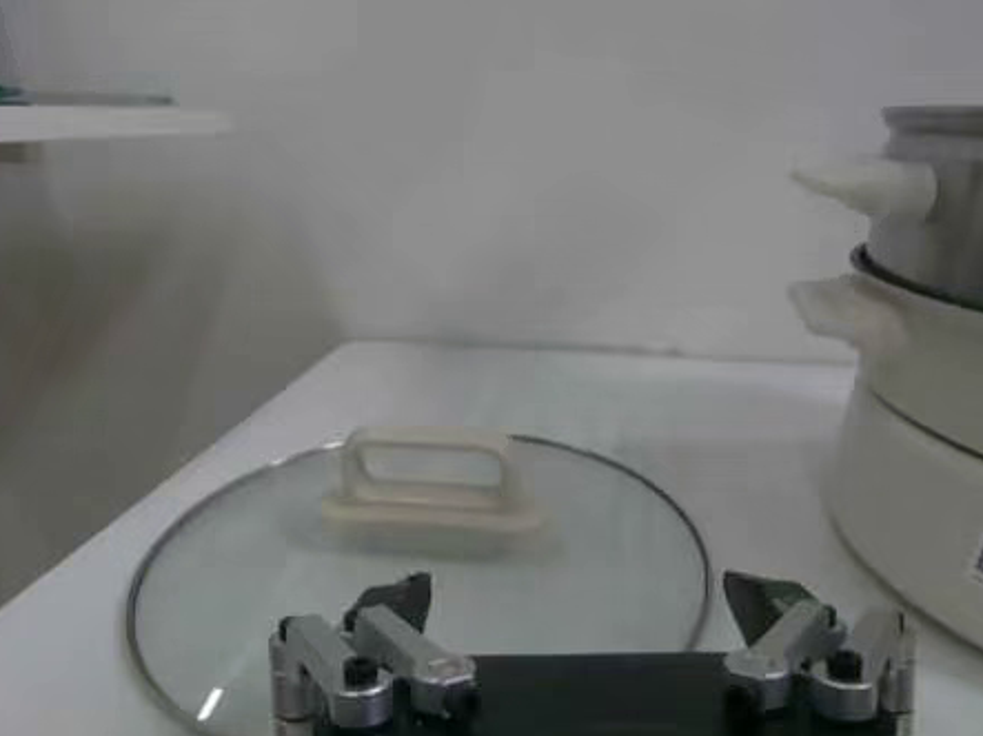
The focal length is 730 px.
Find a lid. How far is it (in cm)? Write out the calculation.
Position in the image: (558, 548)
Edge pixels: (132, 647), (671, 499)
Apparent span = sqrt((671 - 132)**2 + (647 - 499)**2) = 559 px
True span ~ 28.4 cm
Depth = focal length * true span / apparent span = 730 * 28.4 / 559 = 37.1 cm
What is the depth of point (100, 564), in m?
0.365
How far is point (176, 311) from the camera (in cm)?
74.3
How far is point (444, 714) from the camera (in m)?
0.152
